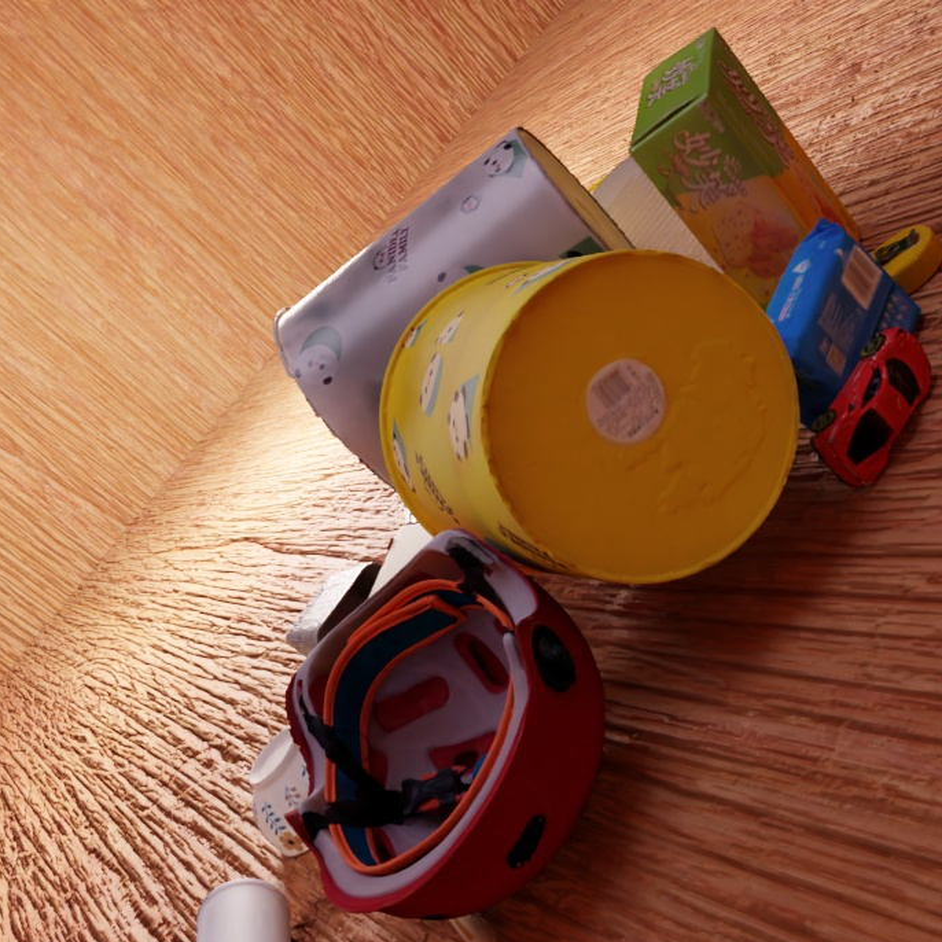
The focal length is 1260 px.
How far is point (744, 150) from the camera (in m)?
0.90
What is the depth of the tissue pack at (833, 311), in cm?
82.3
